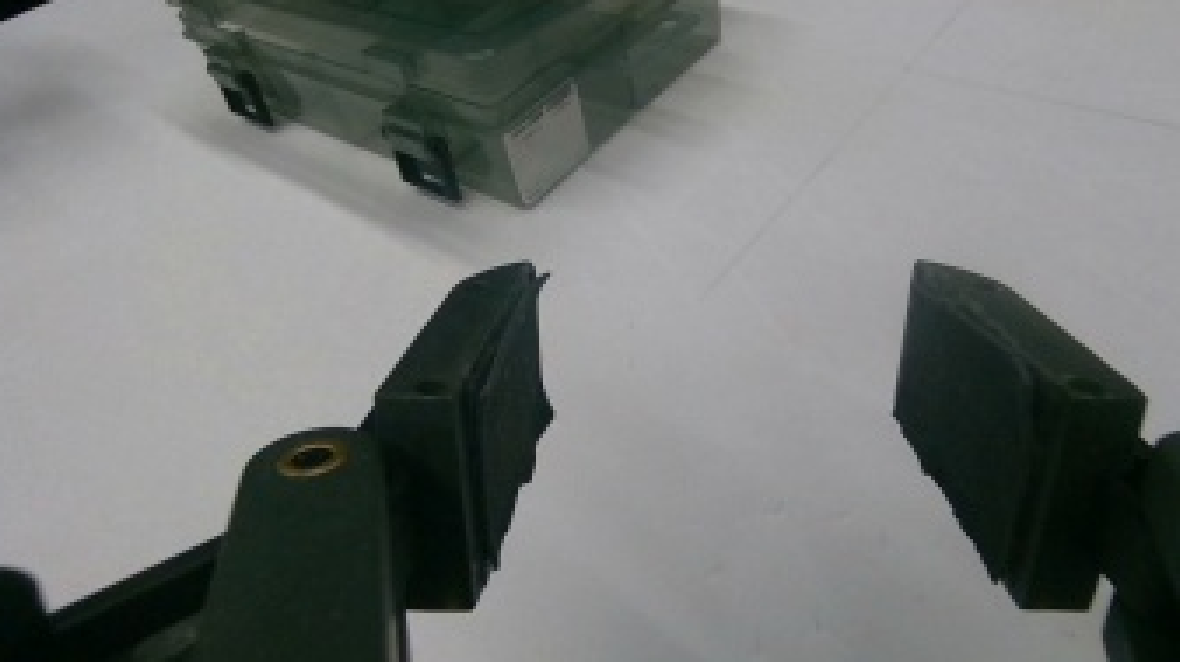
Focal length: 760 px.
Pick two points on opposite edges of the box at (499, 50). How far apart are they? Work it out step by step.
True size ≈ 20.5 cm
Opposite edges: (182, 18), (684, 69)
Apparent size = √((684 - 182)² + (69 - 18)²) = 505 px
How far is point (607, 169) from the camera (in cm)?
26.9
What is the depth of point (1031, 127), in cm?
25.3
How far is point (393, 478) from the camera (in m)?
0.073
